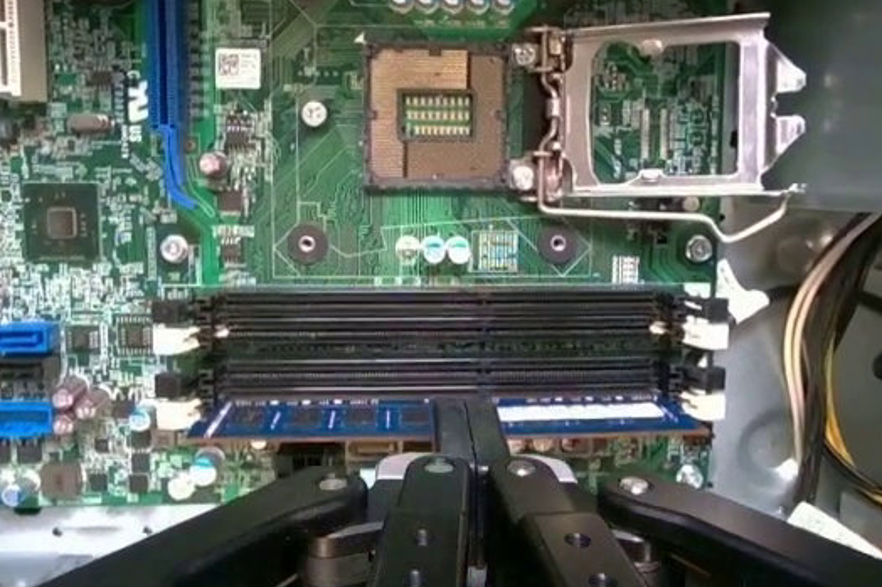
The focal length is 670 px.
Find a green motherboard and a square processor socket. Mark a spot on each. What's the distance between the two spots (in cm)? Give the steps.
Green motherboard: at (361, 103), depth ≈ 19.4 cm
Square processor socket: at (436, 98), depth ≈ 19.4 cm
Offset across the image ≈ 2.2 cm
Depth offset = 19.4 - 19.4 = 0.0 cm
Straight-line distance = √(offset across the image² + depth offset²) = √(2.2² + 0.0²) = 2.2 cm
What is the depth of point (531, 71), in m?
0.192
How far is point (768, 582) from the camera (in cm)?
8.7
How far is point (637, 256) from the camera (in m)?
0.201
